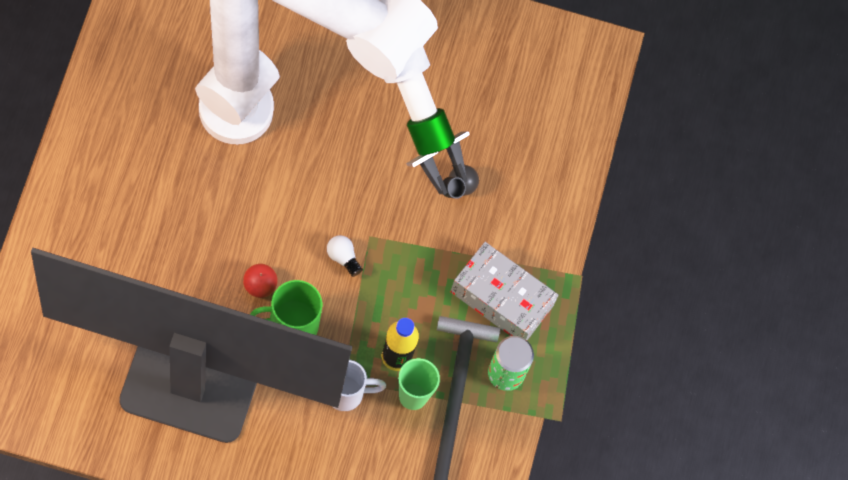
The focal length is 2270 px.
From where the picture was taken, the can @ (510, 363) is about 3.9 m away.
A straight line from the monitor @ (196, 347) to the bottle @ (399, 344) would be 0.4 m long.
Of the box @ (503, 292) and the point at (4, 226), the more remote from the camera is the point at (4, 226).
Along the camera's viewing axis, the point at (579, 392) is 5.0 m out.
